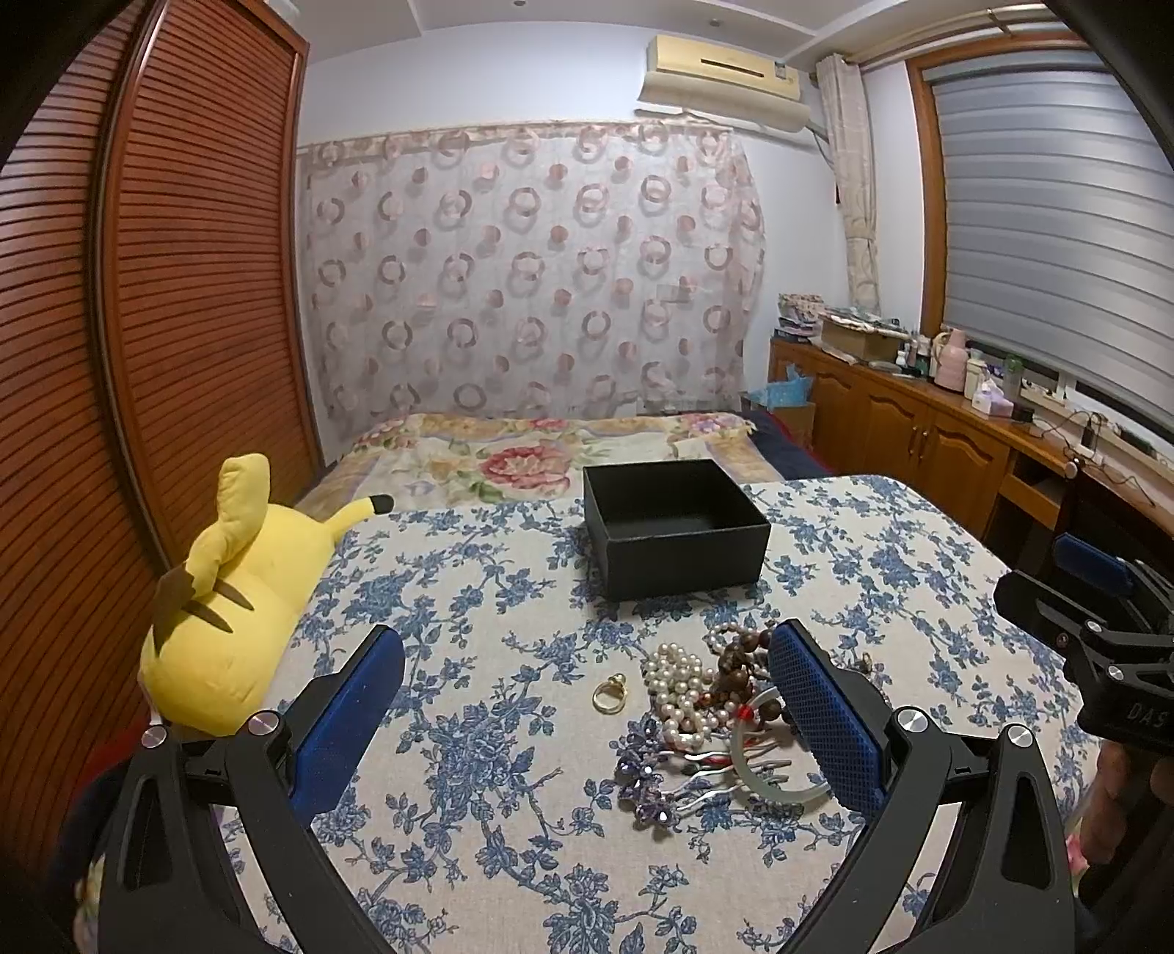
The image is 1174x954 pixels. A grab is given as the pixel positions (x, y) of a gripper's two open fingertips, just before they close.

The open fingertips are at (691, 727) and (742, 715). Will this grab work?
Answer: No

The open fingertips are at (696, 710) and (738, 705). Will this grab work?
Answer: No

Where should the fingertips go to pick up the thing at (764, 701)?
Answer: [[711, 774], [763, 757]]

